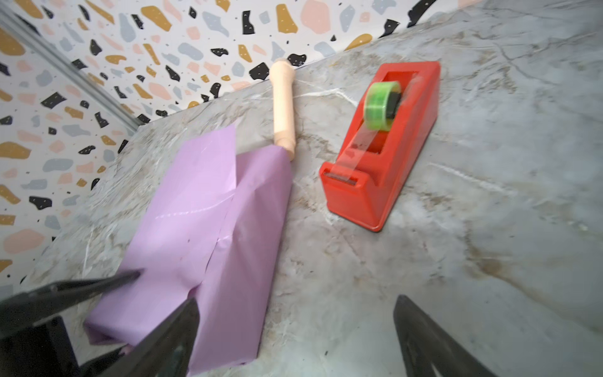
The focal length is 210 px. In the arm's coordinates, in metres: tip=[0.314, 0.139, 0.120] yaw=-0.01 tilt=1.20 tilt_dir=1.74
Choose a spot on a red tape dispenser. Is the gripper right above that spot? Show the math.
Red tape dispenser: at (396, 112)
Spot straight below the gripper: (350, 336)
Offset right in the picture ≈ 0.083 m
Offset up in the picture ≈ 0.145 m
Picture right, in the arm's axes = (cos(yaw), sin(yaw)) = (cos(-0.01), sin(-0.01)) = (1.000, -0.010)
Picture up, in the arm's axes = (-sin(yaw), cos(yaw)) = (0.010, 1.000)
Move = offset right * picture right + offset up * picture up = 0.083 * (1.000, -0.010) + 0.145 * (0.010, 1.000) = (0.084, 0.144) m
Target = tip + move = (0.314, 0.139) + (0.084, 0.144) = (0.398, 0.283) m
Distance to move = sqrt(0.084^2 + 0.144^2) = 0.167 m
Lined up (within 0.02 m)? 0.167 >= 0.02, so no
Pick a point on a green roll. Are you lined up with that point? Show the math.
Green roll: at (377, 122)
Spot straight below the gripper: (350, 336)
Offset right in the picture ≈ 0.066 m
Offset up in the picture ≈ 0.141 m
Picture right, in the arm's axes = (cos(yaw), sin(yaw)) = (cos(-0.01), sin(-0.01)) = (1.000, -0.010)
Picture up, in the arm's axes = (-sin(yaw), cos(yaw)) = (0.010, 1.000)
Move = offset right * picture right + offset up * picture up = 0.066 * (1.000, -0.010) + 0.141 * (0.010, 1.000) = (0.067, 0.140) m
Target = tip + move = (0.314, 0.139) + (0.067, 0.140) = (0.381, 0.279) m
Distance to move = sqrt(0.067^2 + 0.140^2) = 0.155 m
Lined up (within 0.02 m)? 0.155 >= 0.02, so no
